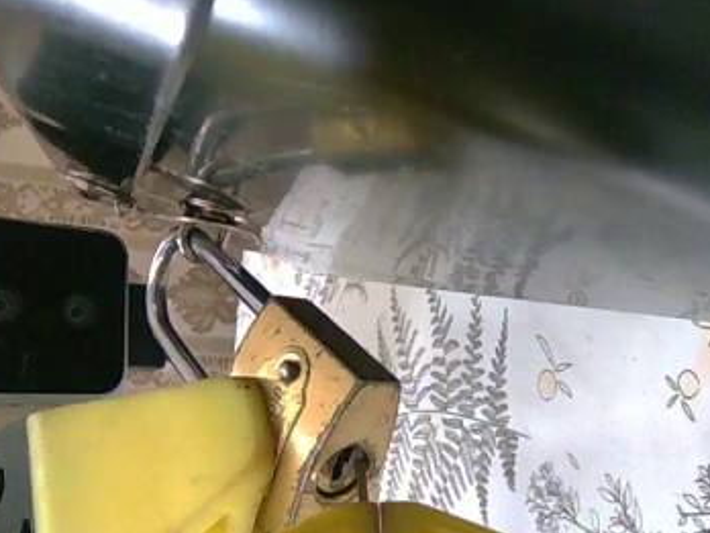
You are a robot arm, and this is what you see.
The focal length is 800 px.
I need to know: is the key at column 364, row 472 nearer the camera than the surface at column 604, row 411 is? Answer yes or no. Yes
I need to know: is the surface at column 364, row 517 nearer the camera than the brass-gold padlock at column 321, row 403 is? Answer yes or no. Yes
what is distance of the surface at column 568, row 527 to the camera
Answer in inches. Roughly 7.4 in.
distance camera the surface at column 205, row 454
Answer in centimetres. About 11.1 cm.
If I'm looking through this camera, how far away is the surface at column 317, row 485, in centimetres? The surface at column 317, row 485 sits about 10.8 cm away.
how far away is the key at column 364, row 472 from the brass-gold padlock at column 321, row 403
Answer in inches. I'd say 0.5 in.
